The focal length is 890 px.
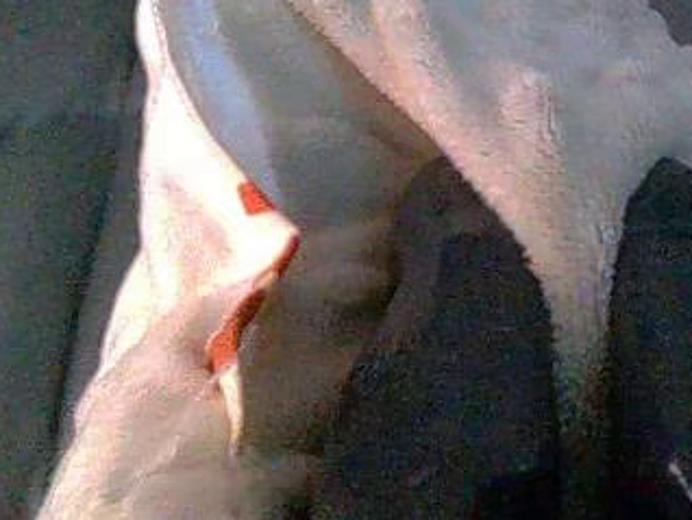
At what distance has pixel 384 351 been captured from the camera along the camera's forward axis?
0.213 ft

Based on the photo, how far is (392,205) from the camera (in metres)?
0.095

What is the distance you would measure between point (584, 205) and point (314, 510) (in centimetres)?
3.3

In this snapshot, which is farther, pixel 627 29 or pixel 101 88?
pixel 101 88

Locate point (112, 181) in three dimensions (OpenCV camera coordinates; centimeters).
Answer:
(-12.3, -4.3, 49.2)

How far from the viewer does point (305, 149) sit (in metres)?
0.098

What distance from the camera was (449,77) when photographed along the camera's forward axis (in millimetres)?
89

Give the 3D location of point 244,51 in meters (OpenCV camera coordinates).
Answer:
(-0.012, -0.025, 0.107)

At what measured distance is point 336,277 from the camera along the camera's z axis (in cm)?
8.8

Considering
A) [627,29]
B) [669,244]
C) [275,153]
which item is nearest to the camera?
[669,244]

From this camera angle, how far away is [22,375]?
0.416 metres

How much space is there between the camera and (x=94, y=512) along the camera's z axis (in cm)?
7.1

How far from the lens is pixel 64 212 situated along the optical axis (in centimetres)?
47.5

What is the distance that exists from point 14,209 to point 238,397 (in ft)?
1.398

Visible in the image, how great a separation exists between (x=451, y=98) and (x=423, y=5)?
0.020 meters

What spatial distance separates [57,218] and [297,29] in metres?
0.389

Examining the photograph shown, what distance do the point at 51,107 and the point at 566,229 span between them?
1.634 ft

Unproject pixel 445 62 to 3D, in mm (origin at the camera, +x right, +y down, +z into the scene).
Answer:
(10, -21, 92)

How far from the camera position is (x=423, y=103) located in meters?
0.089

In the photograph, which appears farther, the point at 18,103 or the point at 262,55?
the point at 18,103

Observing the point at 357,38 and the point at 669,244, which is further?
the point at 357,38

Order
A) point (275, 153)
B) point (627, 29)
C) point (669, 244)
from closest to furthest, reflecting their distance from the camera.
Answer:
point (669, 244) < point (275, 153) < point (627, 29)

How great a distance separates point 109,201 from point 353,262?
0.413 m
